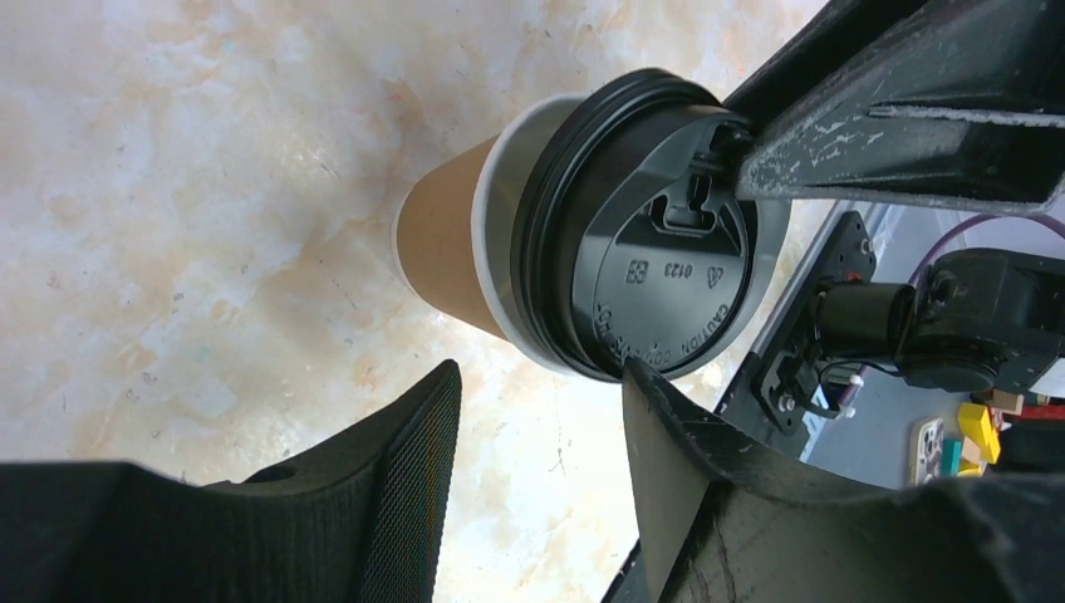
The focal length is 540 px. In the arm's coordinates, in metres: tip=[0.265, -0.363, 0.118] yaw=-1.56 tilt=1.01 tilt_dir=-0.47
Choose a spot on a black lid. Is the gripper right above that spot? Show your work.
Black lid: at (631, 254)
Spot straight below the gripper: (541, 372)
Offset right in the picture ≈ 0.009 m
Offset up in the picture ≈ 0.032 m
Picture right, in the arm's axes = (cos(yaw), sin(yaw)) = (cos(-1.56), sin(-1.56)) = (0.011, -1.000)
Picture up, in the arm's axes = (-sin(yaw), cos(yaw)) = (1.000, 0.011)
Move = offset right × picture right + offset up × picture up = 0.009 × (0.011, -1.000) + 0.032 × (1.000, 0.011) = (0.032, -0.009) m
Target = tip + move = (0.265, -0.363) + (0.032, -0.009) = (0.297, -0.372) m
Length of the move = √(0.032² + (-0.009)²) = 0.033 m
Lined up (within 0.02 m)? 0.033 ≥ 0.02, so no
